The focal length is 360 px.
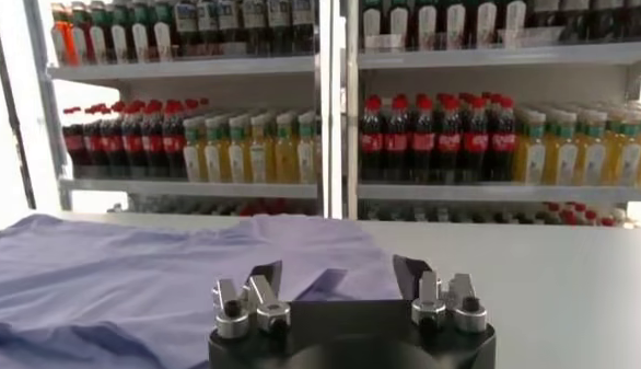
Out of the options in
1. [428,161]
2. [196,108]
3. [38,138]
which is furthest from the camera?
[38,138]

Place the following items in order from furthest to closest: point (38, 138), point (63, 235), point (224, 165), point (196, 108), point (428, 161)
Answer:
1. point (38, 138)
2. point (196, 108)
3. point (224, 165)
4. point (428, 161)
5. point (63, 235)

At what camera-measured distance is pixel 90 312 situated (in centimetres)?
31.7

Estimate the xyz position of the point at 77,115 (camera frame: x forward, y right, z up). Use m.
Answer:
(1.217, -0.803, 0.227)

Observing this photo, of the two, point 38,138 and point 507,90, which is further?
point 38,138

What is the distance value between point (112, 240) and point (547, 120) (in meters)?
1.02

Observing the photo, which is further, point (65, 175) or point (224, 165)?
point (65, 175)

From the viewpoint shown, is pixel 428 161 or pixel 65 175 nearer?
pixel 428 161

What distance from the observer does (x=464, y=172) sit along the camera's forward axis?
98.6cm

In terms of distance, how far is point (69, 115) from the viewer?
120.6 centimetres

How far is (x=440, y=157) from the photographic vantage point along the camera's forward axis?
988mm

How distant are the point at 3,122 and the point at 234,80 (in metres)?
1.49

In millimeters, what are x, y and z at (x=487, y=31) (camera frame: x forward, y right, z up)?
(930, 434, 397)

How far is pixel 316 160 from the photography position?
1048 millimetres

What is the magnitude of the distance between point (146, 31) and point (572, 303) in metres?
1.23

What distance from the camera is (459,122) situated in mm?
968

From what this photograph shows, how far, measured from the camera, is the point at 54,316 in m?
0.32

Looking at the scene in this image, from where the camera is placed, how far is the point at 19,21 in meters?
1.81

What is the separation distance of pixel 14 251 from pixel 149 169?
2.447 feet

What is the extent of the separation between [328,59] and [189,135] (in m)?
0.51

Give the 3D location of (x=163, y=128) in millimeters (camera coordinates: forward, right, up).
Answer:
(1127, -481, 171)

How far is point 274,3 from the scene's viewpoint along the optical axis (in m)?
1.02

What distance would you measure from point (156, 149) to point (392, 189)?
737 millimetres
